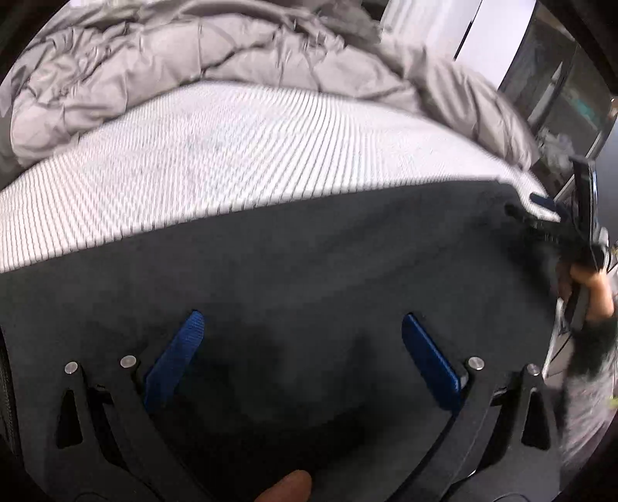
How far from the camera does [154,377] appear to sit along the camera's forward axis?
62 mm

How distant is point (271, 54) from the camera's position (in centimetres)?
39.3

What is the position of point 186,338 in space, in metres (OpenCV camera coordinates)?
(-0.056, 0.044, 0.101)

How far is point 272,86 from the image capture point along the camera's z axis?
0.401m

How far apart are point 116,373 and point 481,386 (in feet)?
0.402

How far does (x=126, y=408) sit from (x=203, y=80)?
539 mm

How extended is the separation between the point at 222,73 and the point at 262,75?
0.086m

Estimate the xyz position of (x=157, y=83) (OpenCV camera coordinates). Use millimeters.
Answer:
(-301, -341, 339)

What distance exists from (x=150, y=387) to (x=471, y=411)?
10.1 centimetres

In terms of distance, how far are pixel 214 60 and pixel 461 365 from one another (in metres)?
0.581

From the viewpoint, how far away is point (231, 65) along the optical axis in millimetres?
379

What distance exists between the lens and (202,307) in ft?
0.475

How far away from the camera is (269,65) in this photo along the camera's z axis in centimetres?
39.5

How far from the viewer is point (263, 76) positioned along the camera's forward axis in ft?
1.298

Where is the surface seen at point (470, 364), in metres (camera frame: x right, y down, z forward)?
(0.059, 0.041, 0.061)

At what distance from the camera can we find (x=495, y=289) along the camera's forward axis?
0.728 ft

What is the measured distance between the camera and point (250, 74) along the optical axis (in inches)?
15.42

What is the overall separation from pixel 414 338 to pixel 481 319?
17.1cm
